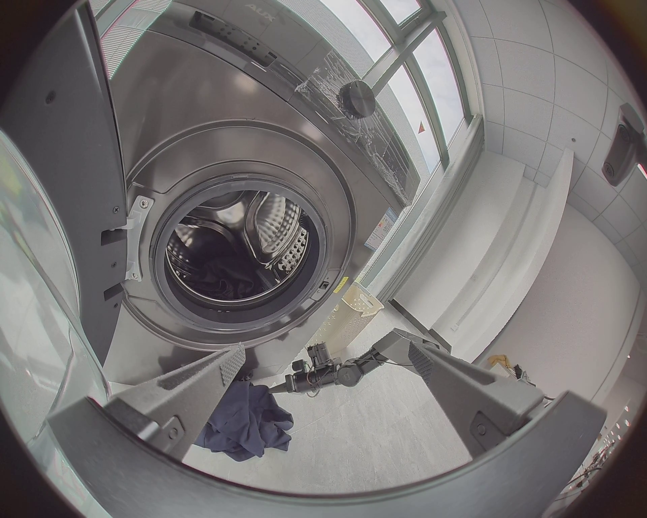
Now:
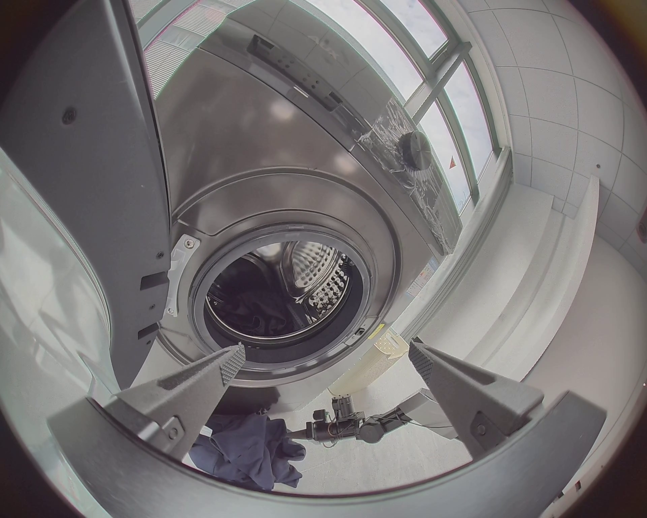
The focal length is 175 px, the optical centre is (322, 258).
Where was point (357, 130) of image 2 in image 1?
[293, 82]
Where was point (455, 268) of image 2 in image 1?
[425, 231]
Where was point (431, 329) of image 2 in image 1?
[406, 291]
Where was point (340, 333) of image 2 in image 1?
[304, 287]
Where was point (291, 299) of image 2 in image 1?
[260, 265]
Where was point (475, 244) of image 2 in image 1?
[445, 208]
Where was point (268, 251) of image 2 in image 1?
[232, 218]
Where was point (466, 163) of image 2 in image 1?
[436, 129]
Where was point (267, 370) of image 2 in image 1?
[238, 331]
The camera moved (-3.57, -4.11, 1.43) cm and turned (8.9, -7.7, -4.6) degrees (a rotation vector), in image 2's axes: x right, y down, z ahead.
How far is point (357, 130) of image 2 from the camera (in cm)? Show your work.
Same point in image 1: (293, 82)
Lens distortion: too large to triangulate
Depth by eye ~ 17.3 cm
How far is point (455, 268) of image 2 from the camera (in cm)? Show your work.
Same point in image 1: (425, 231)
Lens distortion: too large to triangulate
Depth by eye ~ 165.3 cm
